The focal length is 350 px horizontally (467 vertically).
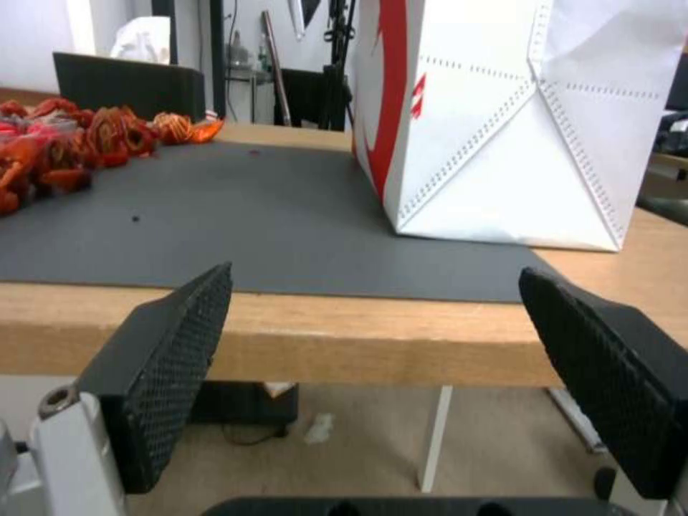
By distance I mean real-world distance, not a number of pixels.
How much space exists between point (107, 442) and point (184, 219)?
0.751ft

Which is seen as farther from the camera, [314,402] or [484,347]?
[314,402]

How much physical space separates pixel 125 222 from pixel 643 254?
426 millimetres

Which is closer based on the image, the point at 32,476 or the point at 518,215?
the point at 32,476

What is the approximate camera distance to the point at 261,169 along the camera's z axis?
1.400 feet

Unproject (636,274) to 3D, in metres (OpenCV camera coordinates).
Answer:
(0.225, 0.008, 0.265)

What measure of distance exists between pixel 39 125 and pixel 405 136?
35.9cm

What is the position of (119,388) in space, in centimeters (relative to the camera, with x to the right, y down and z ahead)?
(-4.4, 1.9, 6.7)

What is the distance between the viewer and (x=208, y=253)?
0.230 metres

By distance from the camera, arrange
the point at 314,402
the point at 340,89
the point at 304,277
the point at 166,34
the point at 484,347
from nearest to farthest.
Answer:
the point at 484,347
the point at 304,277
the point at 166,34
the point at 314,402
the point at 340,89

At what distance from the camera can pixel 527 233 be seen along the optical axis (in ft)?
0.932

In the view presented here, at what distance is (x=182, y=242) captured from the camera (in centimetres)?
24.1

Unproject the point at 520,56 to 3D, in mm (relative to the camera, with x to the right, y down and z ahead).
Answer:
(128, -111, 251)

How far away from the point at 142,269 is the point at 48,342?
0.176 feet

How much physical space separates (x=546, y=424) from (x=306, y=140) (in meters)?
1.237

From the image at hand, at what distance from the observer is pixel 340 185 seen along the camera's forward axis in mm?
392

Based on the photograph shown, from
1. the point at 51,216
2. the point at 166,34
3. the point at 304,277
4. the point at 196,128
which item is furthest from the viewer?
the point at 166,34

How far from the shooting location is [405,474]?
1.063 metres

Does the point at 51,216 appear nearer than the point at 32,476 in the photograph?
No

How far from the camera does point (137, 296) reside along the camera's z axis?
0.186m

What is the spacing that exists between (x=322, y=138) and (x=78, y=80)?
0.449 metres

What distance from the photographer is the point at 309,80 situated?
2.600m

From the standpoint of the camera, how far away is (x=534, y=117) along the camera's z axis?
262mm
